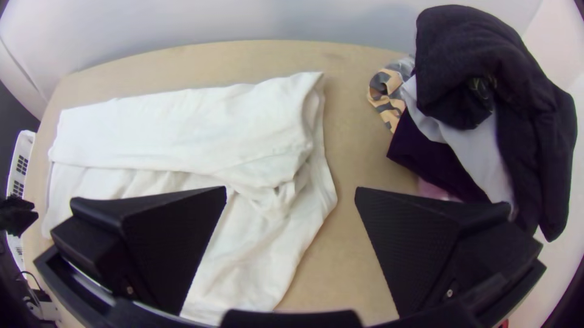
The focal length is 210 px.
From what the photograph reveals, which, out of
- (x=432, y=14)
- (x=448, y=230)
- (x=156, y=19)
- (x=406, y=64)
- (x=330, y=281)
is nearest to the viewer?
(x=448, y=230)

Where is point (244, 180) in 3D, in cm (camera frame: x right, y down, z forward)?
(-4.8, 4.1, 20.3)

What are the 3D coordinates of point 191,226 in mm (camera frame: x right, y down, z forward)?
(-39, 34, 70)

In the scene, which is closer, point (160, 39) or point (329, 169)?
point (329, 169)

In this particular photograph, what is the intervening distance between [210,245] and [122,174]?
17.3 cm

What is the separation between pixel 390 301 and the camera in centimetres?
17.3

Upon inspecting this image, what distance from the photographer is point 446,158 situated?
169 millimetres

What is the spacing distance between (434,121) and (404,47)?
0.32 metres

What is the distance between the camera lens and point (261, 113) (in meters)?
0.24

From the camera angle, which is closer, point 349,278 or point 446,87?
point 446,87

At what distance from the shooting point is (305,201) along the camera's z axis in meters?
0.23

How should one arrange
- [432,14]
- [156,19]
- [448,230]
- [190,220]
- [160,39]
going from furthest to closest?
1. [160,39]
2. [156,19]
3. [432,14]
4. [190,220]
5. [448,230]

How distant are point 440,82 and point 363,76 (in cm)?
21.0

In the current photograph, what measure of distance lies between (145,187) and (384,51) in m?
0.46

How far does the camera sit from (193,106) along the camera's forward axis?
26.6cm

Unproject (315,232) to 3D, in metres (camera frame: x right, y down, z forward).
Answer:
(0.024, 0.099, 0.205)

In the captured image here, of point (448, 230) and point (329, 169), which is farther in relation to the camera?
point (329, 169)

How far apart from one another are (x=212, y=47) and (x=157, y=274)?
38.7 cm

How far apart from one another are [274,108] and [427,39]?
0.18m

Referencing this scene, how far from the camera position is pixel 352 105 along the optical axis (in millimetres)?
290

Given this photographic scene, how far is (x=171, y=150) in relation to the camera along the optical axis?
231 millimetres

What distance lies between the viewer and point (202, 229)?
7.7 centimetres

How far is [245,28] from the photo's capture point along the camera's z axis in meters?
0.37
